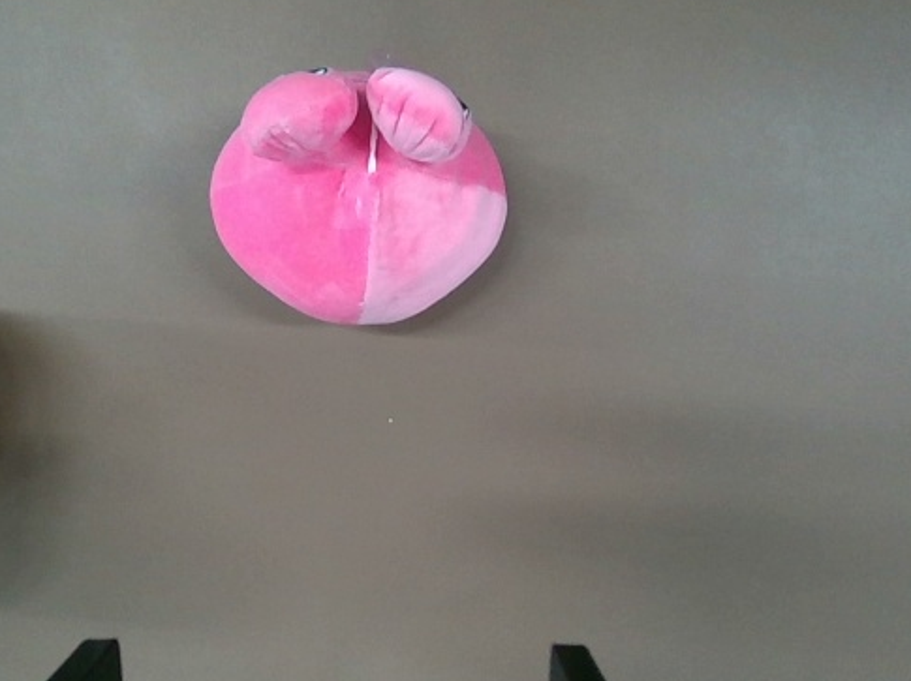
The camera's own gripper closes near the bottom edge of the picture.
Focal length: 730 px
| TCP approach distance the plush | 0.246 m |
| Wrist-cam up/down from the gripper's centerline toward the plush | Up |
